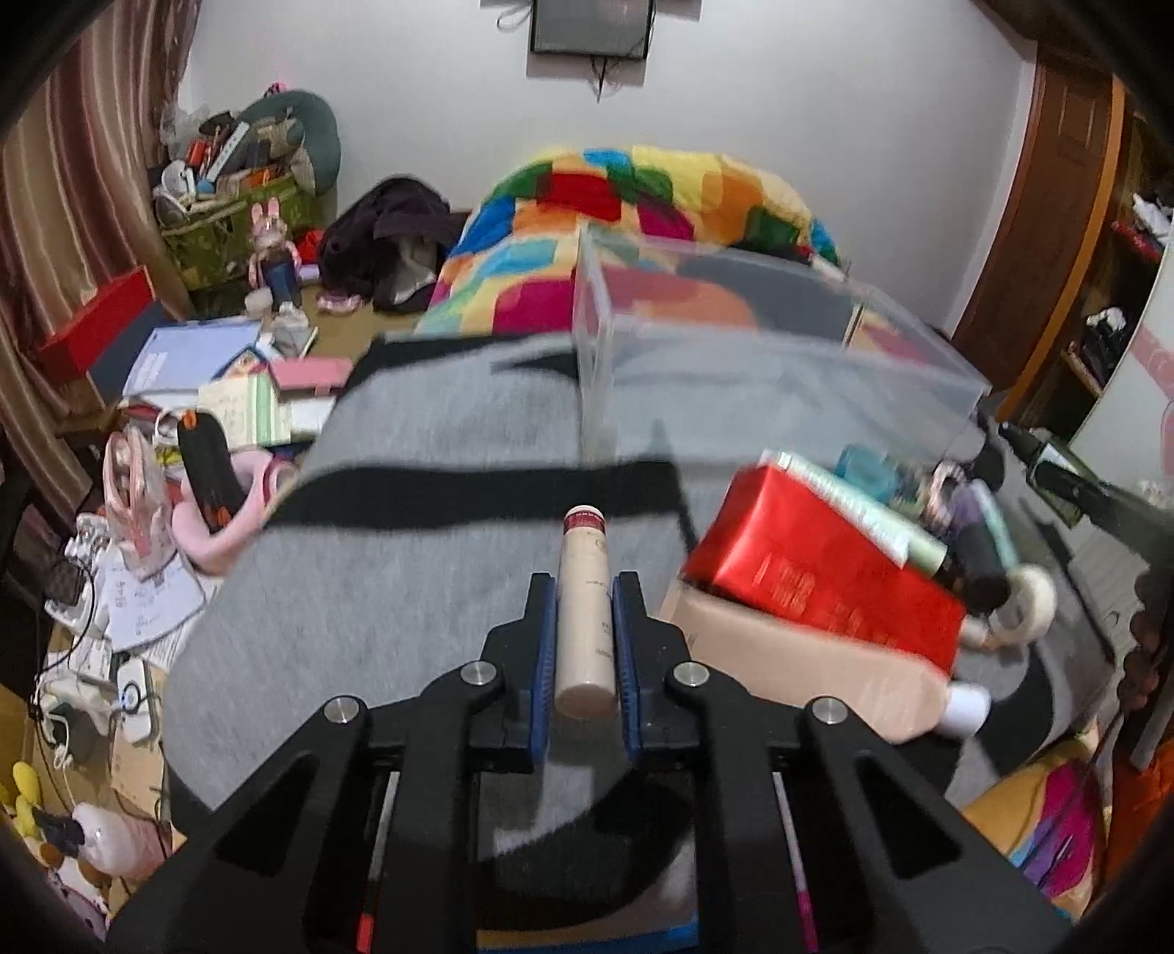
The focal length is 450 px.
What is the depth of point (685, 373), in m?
0.19
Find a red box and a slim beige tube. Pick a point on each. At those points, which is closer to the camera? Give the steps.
Red box: at (823, 580), depth ≈ 14.4 cm
Slim beige tube: at (584, 608), depth ≈ 10.0 cm
Comparison: 10.0 < 14.4
Closer to the camera: slim beige tube
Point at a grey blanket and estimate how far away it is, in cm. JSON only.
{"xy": [440, 470], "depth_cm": 20.0}
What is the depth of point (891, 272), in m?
1.71
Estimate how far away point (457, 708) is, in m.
0.06
